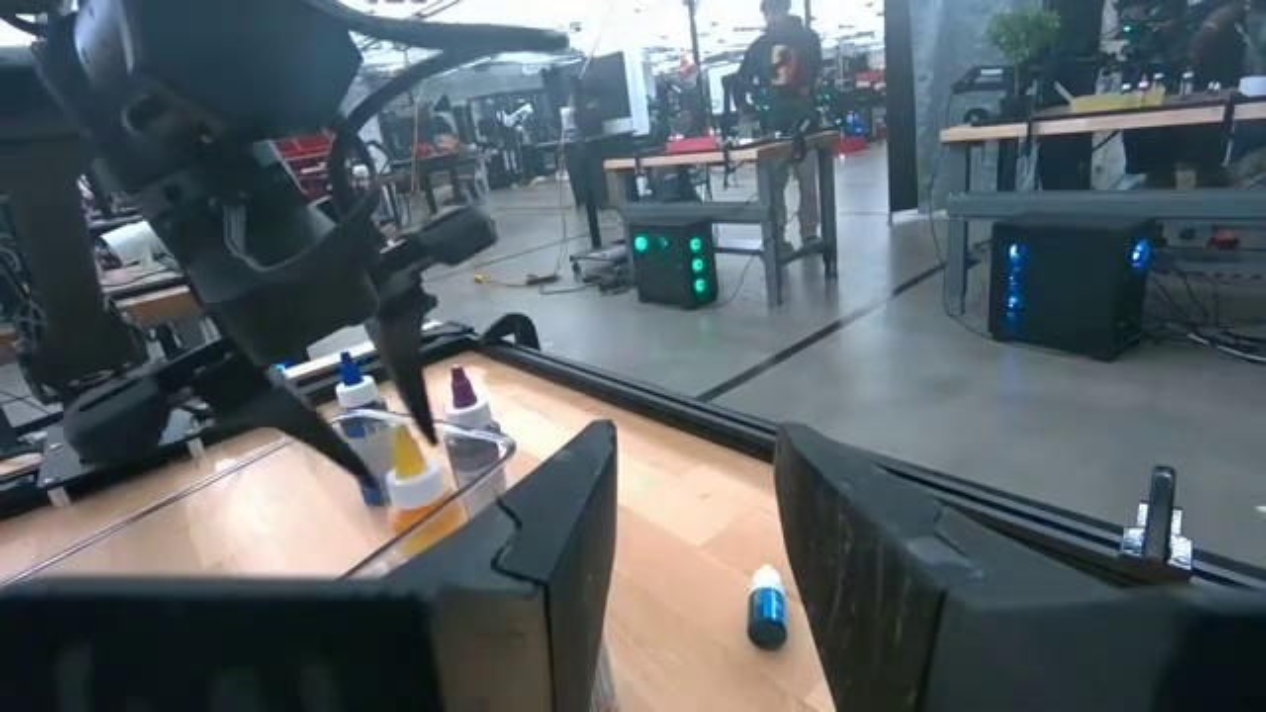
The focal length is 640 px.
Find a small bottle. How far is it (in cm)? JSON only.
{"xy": [766, 600], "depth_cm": 31.2}
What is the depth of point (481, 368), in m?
0.737
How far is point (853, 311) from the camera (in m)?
3.132
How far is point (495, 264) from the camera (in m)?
5.141
